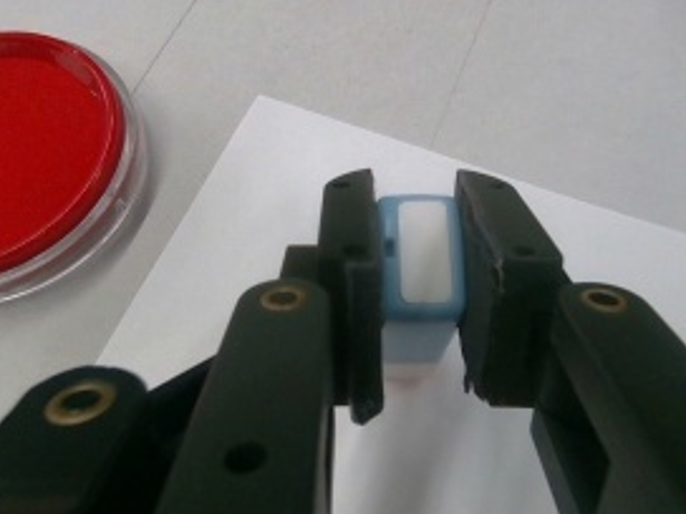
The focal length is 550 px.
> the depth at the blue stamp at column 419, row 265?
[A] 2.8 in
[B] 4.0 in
[B]
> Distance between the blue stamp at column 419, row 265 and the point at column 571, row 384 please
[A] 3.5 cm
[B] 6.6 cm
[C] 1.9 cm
[A]
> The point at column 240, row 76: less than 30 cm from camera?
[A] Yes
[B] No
[A]
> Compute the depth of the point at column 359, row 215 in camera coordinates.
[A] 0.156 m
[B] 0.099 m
[B]
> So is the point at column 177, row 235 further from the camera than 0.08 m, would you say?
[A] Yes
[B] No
[A]
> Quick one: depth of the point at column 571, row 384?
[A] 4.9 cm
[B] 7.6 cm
[B]
